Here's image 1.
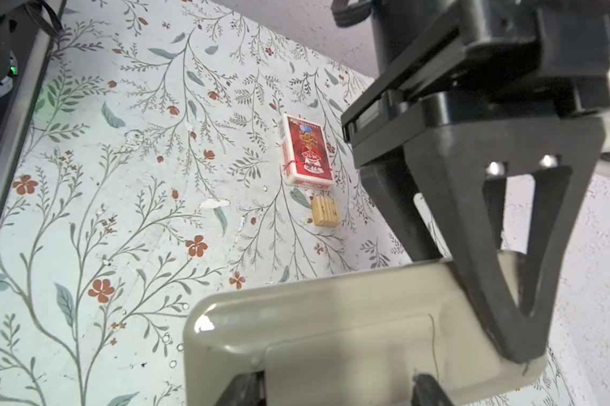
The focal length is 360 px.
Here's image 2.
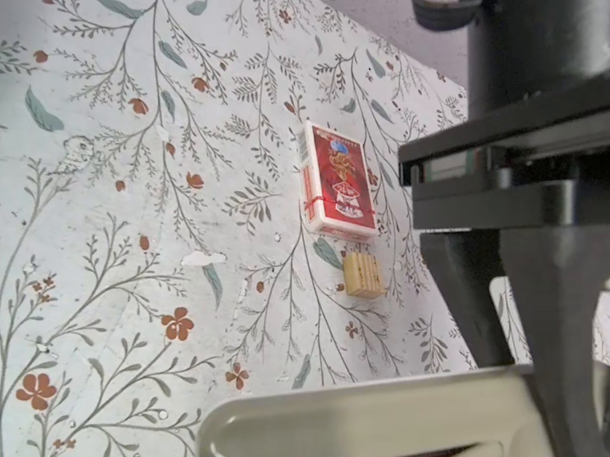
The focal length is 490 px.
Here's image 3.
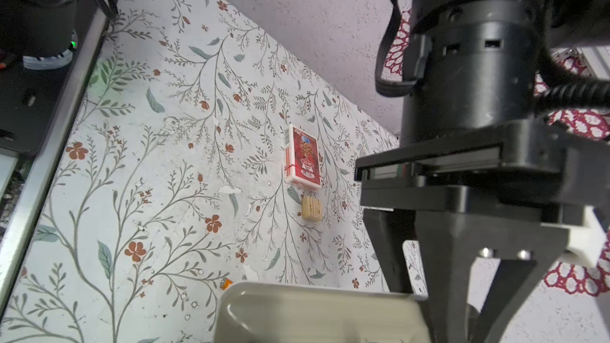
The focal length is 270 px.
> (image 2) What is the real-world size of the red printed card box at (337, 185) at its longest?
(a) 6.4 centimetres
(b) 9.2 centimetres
b
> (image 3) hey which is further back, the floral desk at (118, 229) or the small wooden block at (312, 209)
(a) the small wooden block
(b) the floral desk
a
